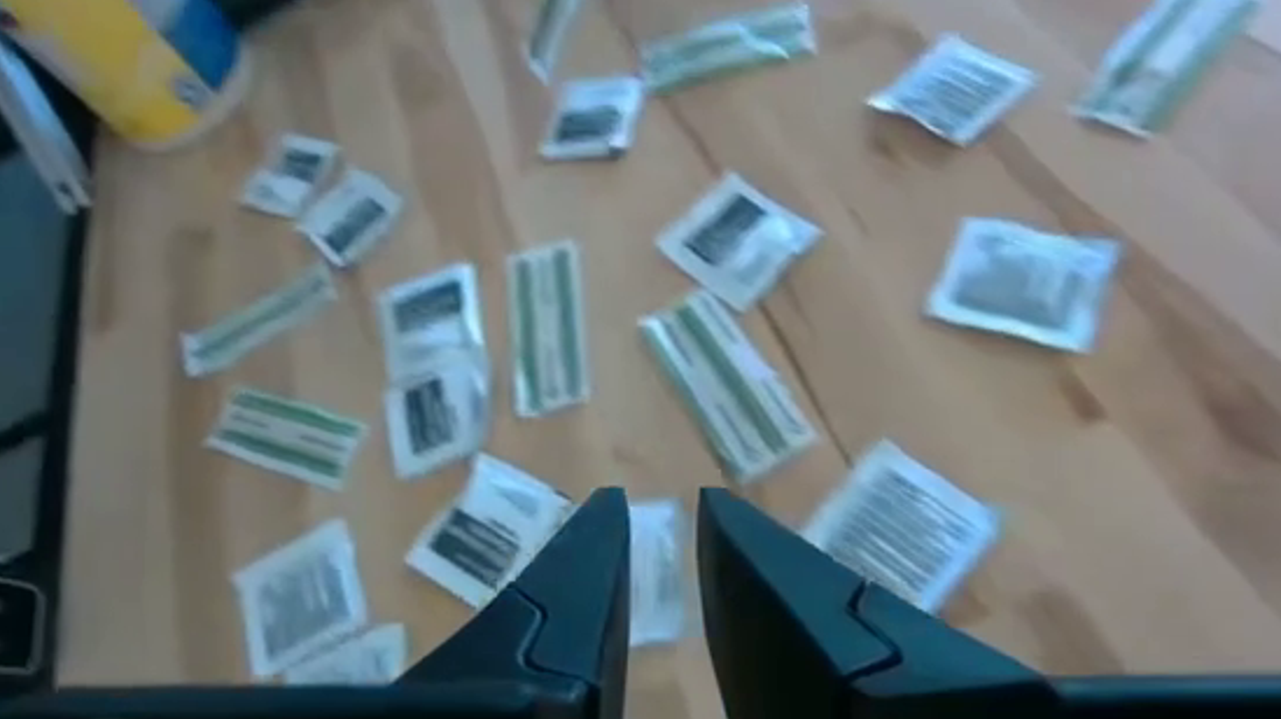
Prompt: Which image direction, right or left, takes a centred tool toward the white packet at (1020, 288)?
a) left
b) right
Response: b) right

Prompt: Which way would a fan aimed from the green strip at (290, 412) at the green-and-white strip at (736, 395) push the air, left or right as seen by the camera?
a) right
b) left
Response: a) right

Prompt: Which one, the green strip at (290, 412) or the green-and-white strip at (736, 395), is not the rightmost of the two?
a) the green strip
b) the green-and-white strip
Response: a) the green strip

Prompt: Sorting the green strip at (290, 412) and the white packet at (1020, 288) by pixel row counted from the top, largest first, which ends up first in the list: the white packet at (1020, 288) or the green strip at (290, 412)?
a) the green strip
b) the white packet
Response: a) the green strip

